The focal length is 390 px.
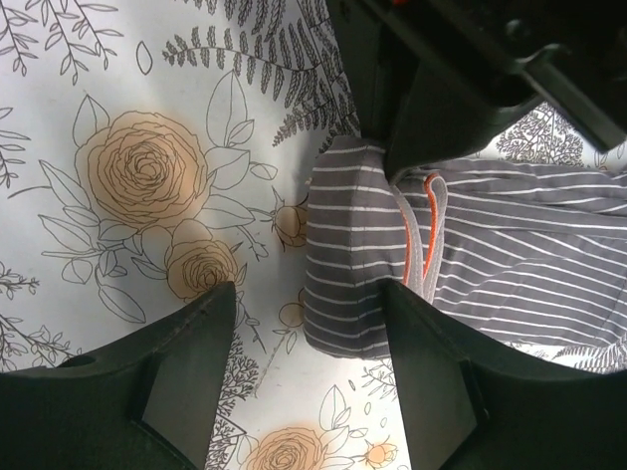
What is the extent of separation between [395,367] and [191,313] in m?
0.067

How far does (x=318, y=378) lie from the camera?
18.0cm

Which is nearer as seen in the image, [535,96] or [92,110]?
[535,96]

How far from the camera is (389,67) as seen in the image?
0.336 ft

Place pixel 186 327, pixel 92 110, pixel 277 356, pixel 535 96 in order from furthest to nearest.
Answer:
pixel 277 356
pixel 92 110
pixel 186 327
pixel 535 96

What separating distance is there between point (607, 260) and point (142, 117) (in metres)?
0.225

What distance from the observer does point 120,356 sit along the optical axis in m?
0.076

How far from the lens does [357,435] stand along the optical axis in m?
0.199

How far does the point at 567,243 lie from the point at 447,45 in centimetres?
14.6

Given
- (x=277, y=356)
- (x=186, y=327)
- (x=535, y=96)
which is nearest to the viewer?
(x=535, y=96)

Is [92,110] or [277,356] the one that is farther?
[277,356]

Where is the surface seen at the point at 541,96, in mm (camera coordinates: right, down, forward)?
(39, -24, 66)

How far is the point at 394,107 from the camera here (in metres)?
0.123

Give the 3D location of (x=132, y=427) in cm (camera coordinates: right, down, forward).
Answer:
(-3.0, 3.2, 6.5)

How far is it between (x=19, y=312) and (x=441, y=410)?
134mm

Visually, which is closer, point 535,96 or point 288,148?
point 535,96

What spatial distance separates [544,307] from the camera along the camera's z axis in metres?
0.204

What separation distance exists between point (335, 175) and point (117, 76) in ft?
0.248

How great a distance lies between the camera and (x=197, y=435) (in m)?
0.099

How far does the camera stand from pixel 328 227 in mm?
136

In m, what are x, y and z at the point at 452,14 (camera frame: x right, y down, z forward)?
(0.022, -0.036, 0.063)

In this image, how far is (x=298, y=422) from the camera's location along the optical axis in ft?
0.599

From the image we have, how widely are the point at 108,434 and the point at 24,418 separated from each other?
0.017 metres
